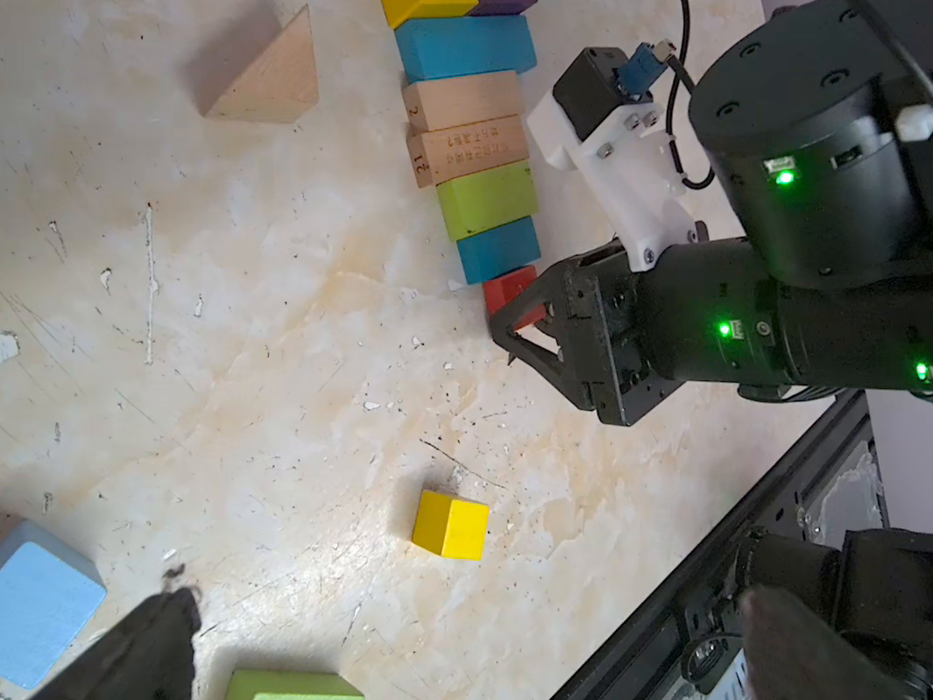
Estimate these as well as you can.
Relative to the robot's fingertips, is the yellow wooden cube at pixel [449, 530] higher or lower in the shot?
higher
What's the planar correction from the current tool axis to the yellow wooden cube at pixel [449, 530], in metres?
left: 0.004, down: 0.130
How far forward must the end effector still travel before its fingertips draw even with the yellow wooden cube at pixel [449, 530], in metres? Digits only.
0.138
